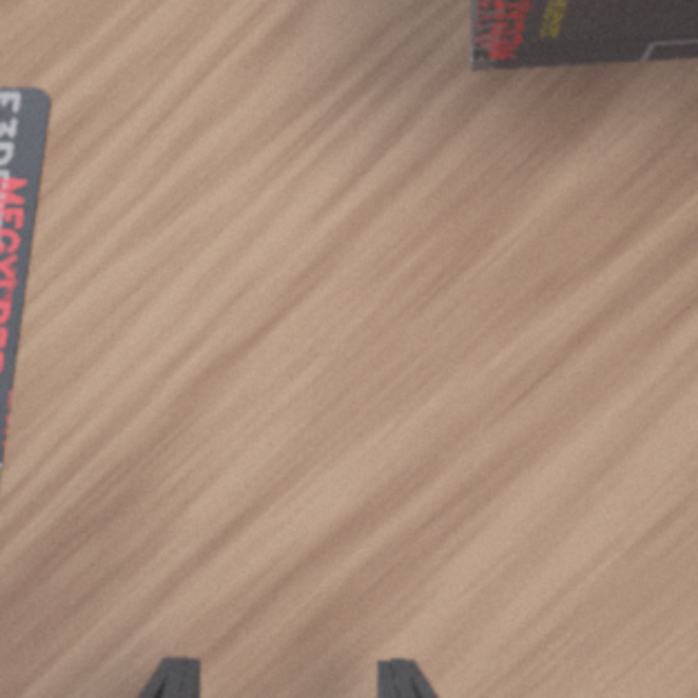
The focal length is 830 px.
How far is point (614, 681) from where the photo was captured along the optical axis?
13.2cm

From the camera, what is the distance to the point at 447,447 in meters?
0.14

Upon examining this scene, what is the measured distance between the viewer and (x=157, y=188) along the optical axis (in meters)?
0.15

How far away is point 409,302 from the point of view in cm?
14.1

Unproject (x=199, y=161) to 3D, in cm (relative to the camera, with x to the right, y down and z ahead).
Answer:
(-2.7, -3.4, 14.8)

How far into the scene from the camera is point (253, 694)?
137 mm

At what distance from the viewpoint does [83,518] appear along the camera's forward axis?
14.3 cm

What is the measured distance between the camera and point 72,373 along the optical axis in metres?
0.15

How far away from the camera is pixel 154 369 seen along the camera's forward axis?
14.4 cm

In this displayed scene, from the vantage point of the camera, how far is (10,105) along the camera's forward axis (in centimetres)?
15.2

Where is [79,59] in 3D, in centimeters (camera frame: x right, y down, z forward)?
(-5.1, -5.5, 15.2)
